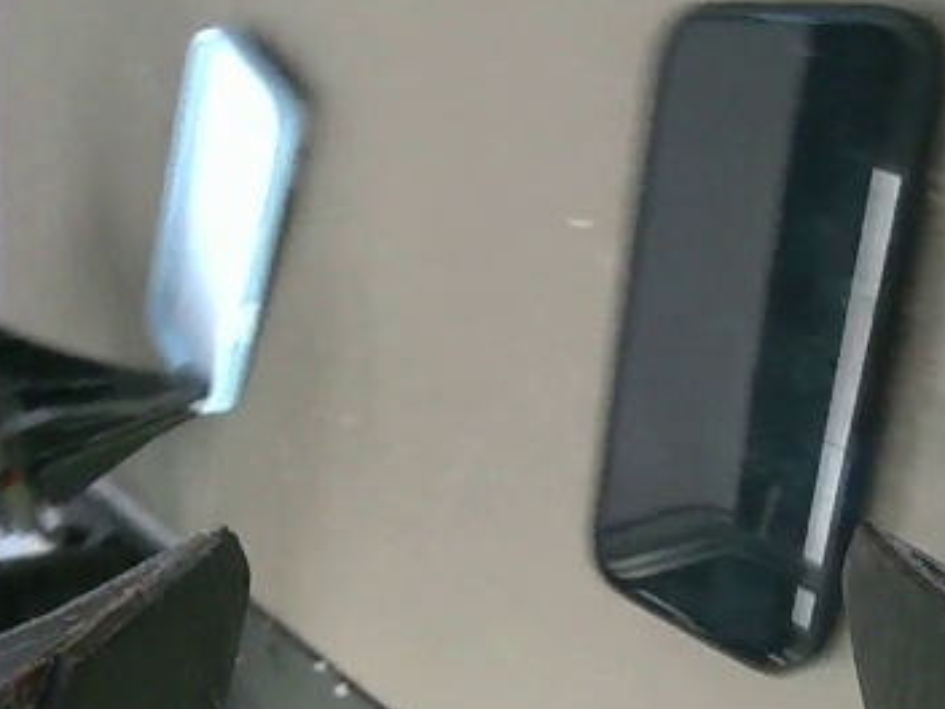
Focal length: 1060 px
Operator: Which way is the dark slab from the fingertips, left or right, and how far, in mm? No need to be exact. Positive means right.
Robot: +50
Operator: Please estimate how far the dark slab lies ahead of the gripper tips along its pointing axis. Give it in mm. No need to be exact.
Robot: 88
